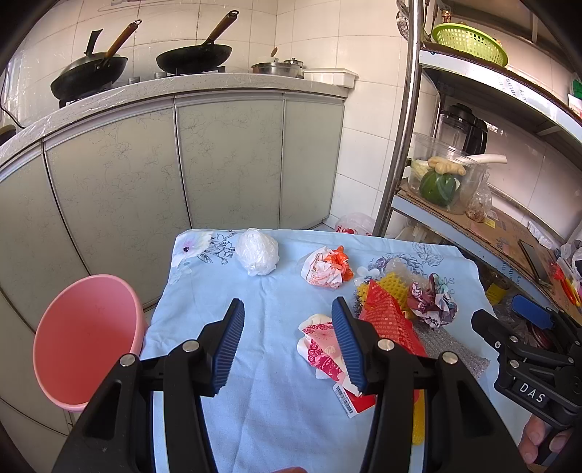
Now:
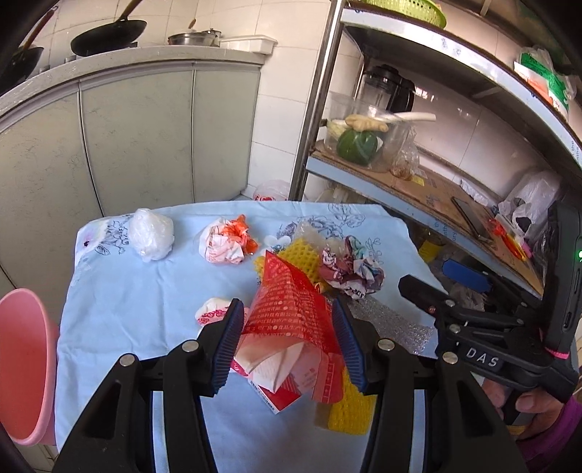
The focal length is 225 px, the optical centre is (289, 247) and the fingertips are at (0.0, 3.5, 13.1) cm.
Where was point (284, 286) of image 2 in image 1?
[386, 309]
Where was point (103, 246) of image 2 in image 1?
[206, 254]
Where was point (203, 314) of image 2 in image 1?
[308, 326]
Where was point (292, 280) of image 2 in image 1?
[393, 305]
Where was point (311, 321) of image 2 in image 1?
[404, 340]
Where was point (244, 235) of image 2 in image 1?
[344, 264]
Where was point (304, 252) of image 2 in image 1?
[395, 284]
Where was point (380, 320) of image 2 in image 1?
[449, 348]
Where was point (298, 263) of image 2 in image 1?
[391, 292]
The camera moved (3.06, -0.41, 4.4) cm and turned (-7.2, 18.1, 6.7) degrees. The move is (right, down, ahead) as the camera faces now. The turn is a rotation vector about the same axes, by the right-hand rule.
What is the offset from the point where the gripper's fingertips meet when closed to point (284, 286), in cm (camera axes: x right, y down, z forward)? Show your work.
In image 1: (386, 309)
Lens distortion: too large to triangulate
Depth by eye ~ 14.0 cm
Right of the camera = (x - centre x) * depth / focal length = (284 - 289) * 14.0 / 225 = -0.3 cm
Down from the camera = (y - centre y) * depth / focal length = (286 - 247) * 14.0 / 225 = 2.4 cm
From the fingertips = (right, down, depth) - fingertips = (-0.3, 2.4, 14.0) - (0.0, 3.5, 13.1) = (-0.3, -1.1, 0.9) cm
Between the fingers? maybe
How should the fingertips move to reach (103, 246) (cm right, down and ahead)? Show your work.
In image 1: (206, 254)
Lens distortion: too large to triangulate
Depth by eye ~ 22.3 cm
Right of the camera ~ -24.8 cm
Down from the camera ~ -0.1 cm
From the fingertips = (right, down, depth) - fingertips = (-24.8, -0.1, 22.3) - (0.0, 3.5, 13.1) = (-24.8, -3.6, 9.2) cm
Between the fingers? no
